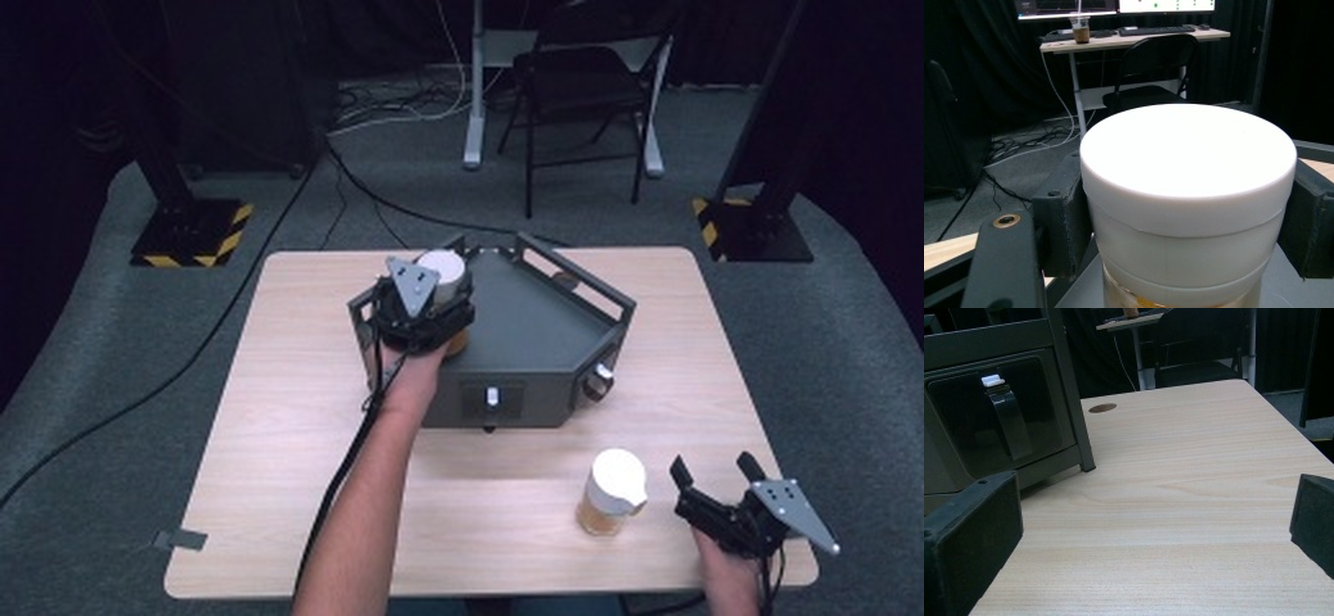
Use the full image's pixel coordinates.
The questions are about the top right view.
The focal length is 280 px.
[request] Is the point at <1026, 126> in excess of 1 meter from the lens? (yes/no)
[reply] Yes
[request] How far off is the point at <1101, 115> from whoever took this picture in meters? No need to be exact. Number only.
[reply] 2.1
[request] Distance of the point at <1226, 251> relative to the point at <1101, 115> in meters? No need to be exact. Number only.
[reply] 2.1
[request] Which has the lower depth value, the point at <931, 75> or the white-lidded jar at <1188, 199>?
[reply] white-lidded jar at <1188, 199>
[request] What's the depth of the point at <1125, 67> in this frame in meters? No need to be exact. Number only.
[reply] 1.4
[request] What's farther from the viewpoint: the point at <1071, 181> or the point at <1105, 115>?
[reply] point at <1105, 115>
